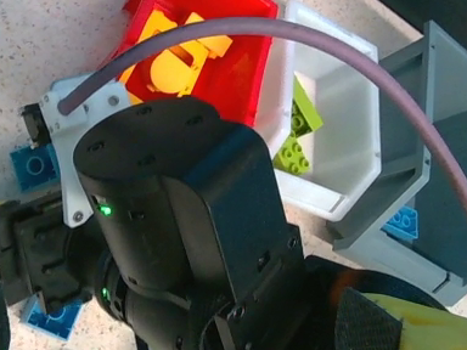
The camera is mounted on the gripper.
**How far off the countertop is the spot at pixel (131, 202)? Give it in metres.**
Approx. 0.210 m.

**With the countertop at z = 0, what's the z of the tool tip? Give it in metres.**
Approx. 0.268 m.

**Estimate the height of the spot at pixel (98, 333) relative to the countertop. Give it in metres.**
Approx. 0.000 m.

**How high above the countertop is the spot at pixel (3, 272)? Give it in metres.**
Approx. 0.070 m.

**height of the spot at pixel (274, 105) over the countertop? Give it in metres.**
Approx. 0.068 m.

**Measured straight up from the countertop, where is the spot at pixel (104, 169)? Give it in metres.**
Approx. 0.205 m.

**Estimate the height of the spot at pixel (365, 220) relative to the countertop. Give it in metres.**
Approx. 0.060 m.

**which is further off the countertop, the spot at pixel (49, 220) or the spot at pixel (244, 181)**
The spot at pixel (244, 181).

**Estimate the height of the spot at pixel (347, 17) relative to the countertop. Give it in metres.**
Approx. 0.000 m.

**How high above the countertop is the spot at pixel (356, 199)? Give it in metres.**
Approx. 0.052 m.

